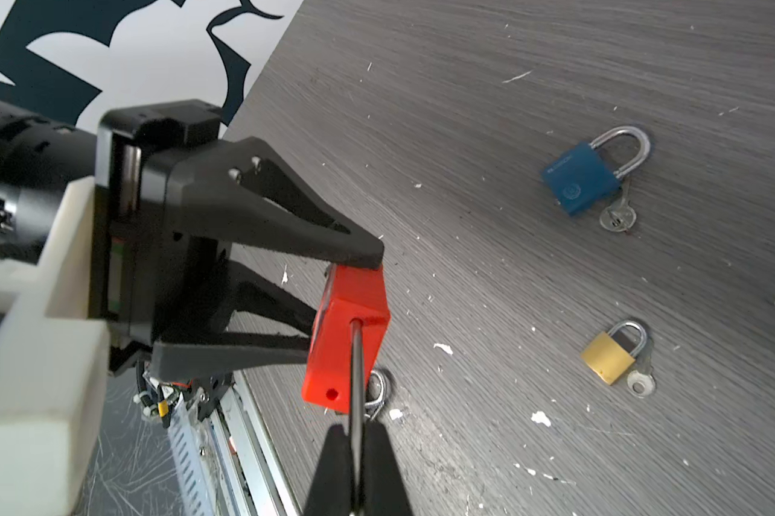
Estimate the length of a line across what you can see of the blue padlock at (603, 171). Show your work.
True span ≈ 3.5 cm
Opposite edges: (586, 143), (615, 191)
Span in pixels = √((615 - 586)² + (191 - 143)²) = 56 px
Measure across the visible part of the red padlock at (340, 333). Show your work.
True span ≈ 2.3 cm
Opposite edges: (314, 326), (380, 345)
Span in pixels = √((380 - 314)² + (345 - 326)²) = 69 px
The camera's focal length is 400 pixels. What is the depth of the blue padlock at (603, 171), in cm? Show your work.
Depth = focal length · true span / span in pixels = 400 · 3.5 / 56 = 25.0 cm
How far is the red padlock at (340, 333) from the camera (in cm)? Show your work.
Depth = focal length · true span / span in pixels = 400 · 2.3 / 69 = 13.3 cm
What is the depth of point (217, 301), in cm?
18.0
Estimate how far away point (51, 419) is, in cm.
7.8
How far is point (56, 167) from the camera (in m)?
0.155
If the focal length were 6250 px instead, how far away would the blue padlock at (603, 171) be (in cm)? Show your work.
Depth = focal length · true span / span in pixels = 6250 · 3.5 / 56 = 390.6 cm
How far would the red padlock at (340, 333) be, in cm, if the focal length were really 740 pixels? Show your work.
Depth = focal length · true span / span in pixels = 740 · 2.3 / 69 = 24.7 cm
